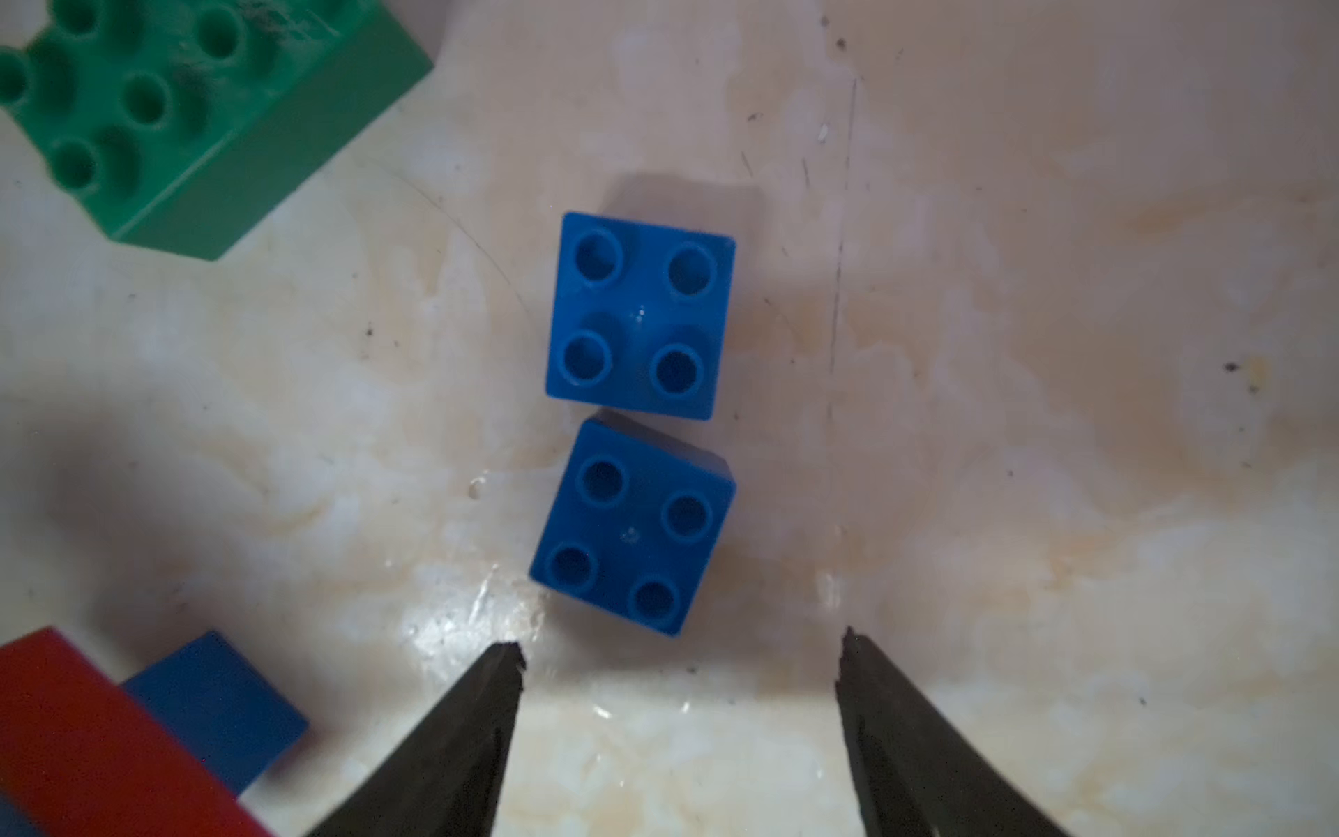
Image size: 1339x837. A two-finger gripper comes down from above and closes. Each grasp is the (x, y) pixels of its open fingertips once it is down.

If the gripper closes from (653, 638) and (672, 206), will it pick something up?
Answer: Yes

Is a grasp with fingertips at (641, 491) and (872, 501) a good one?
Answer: No

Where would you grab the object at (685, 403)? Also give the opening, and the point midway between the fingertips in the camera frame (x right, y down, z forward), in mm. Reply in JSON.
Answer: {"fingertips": [[508, 415], [782, 442]], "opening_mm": 60, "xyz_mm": [-6, 3, 103]}

